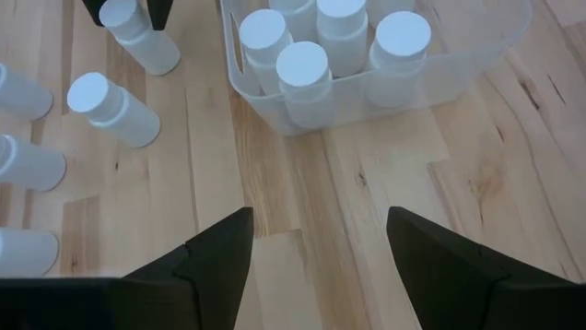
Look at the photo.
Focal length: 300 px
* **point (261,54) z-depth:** 22.0 cm
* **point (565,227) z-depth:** 21.6 cm
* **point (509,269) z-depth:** 6.1 cm
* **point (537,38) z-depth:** 26.4 cm
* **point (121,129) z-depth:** 25.7 cm
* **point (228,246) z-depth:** 7.6 cm
